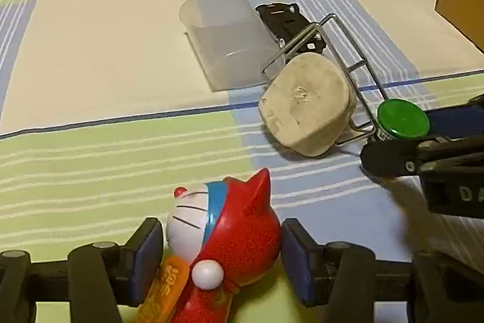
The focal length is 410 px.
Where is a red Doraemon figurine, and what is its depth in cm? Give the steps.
Position in the image: (225, 231)
Endpoints: (168, 241), (267, 270)
Apparent span = √((267 − 168)² + (270 − 241)²) = 103 px
Actual span ≈ 3.6 cm
Distance from the camera = focal length × actual span ÷ apparent span = 410 × 3.6 ÷ 103 = 14.3 cm
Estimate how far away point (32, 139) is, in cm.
22.7
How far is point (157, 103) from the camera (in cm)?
25.2
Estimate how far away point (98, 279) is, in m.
0.085
